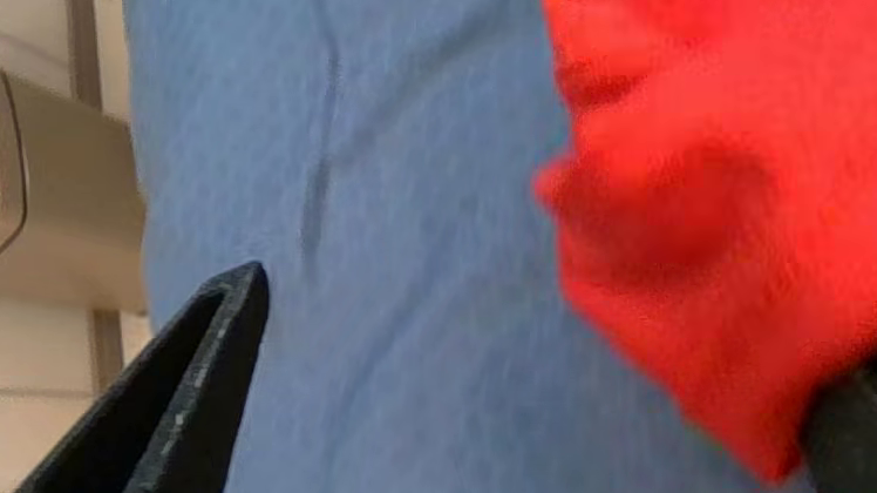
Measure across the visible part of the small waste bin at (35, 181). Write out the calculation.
Real span ≈ 25.9 cm
Edge pixels: (18, 295), (49, 92)
Span in pixels = √((49 − 18)² + (295 − 92)²) = 205 px
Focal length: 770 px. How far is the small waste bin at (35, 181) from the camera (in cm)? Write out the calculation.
Distance from the camera = focal length × real span ÷ span in pixels = 770 × 25.9 ÷ 205 = 97.3 cm
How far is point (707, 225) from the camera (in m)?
0.105
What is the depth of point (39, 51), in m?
1.134
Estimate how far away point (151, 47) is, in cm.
22.8
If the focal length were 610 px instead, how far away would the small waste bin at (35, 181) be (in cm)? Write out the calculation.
Distance from the camera = focal length × real span ÷ span in pixels = 610 × 25.9 ÷ 205 = 77.1 cm
